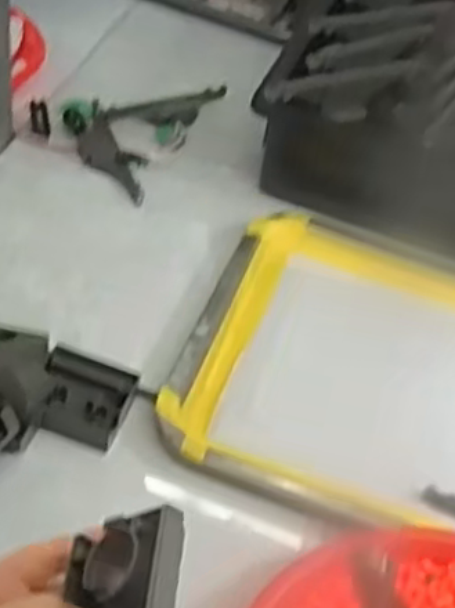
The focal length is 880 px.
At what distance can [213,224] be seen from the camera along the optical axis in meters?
0.737

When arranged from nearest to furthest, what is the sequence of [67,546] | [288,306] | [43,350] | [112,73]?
[67,546], [43,350], [288,306], [112,73]

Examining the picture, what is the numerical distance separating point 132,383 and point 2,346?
0.288 ft

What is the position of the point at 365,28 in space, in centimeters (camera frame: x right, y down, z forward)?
(11.9, -23.8, 79.5)

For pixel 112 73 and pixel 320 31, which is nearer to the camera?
pixel 320 31

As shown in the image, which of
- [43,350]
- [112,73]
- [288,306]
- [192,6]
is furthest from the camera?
[192,6]

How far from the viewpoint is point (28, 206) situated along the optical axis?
71.3 centimetres

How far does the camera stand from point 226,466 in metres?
0.548

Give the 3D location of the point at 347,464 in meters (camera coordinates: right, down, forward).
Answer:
(0.077, 0.104, 0.569)

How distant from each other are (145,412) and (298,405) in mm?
107

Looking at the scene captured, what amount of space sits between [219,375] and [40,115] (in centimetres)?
31.5

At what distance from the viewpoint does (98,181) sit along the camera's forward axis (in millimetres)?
749

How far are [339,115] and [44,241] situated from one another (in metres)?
0.257

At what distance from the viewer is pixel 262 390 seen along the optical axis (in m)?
0.610

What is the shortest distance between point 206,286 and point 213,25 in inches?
16.36

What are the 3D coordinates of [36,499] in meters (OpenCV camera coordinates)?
(-0.118, 0.121, 0.532)

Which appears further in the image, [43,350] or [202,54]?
[202,54]

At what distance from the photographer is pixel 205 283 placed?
68.9 centimetres

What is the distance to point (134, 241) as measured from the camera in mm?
705

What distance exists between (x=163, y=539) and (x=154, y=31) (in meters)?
0.731

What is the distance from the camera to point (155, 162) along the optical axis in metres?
0.773

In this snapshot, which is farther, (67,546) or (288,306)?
(288,306)

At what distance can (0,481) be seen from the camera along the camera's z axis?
529mm
